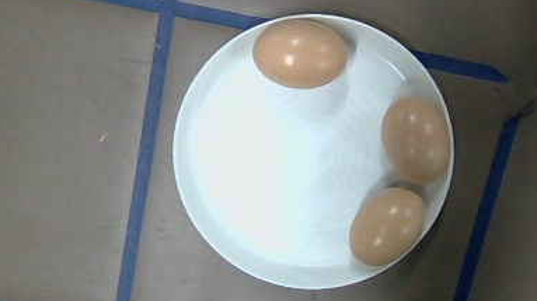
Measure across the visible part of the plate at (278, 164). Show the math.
Physical size ≈ 18.6 cm
Opposite edges: (241, 269), (367, 26)
Size in pixels = √((367 − 241)² + (269 − 26)²) = 274 px
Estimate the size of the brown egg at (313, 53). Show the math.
Physical size ≈ 5.7 cm
Opposite edges: (253, 53), (347, 53)
Size in pixels = 347 − 253 = 94 px
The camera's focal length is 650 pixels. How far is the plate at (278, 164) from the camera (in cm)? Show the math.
Depth = focal length × physical size / size in pixels = 650 × 18.6 / 274 = 44.1 cm
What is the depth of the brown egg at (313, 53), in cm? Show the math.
Depth = focal length × physical size / size in pixels = 650 × 5.7 / 94 = 39.4 cm
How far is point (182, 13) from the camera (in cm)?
42.2
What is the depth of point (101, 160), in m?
0.447
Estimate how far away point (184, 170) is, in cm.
44.0
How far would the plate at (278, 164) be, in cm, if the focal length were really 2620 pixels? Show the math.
Depth = focal length × physical size / size in pixels = 2620 × 18.6 / 274 = 177.9 cm
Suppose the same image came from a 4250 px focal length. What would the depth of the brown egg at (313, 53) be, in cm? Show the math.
Depth = focal length × physical size / size in pixels = 4250 × 5.7 / 94 = 257.7 cm
